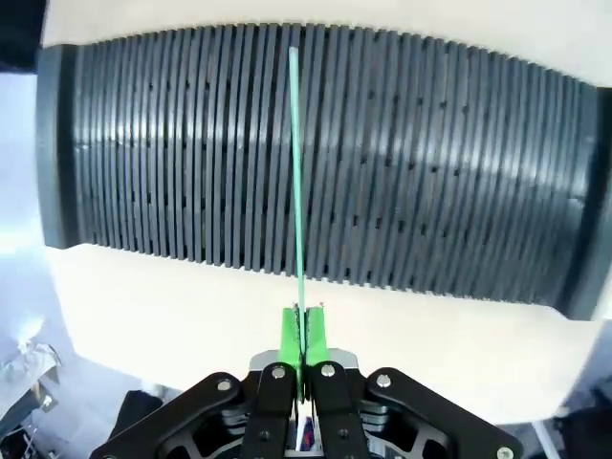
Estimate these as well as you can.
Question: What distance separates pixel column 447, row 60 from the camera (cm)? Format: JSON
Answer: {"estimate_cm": 19.5}

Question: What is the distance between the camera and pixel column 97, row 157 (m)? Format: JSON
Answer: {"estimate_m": 0.244}

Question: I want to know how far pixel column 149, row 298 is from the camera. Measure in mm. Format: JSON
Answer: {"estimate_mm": 296}

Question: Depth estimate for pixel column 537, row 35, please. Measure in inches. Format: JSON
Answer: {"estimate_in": 7.5}

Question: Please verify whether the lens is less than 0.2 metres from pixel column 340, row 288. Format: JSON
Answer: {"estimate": false}

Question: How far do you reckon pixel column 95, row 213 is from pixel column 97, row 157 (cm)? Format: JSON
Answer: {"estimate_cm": 4.9}

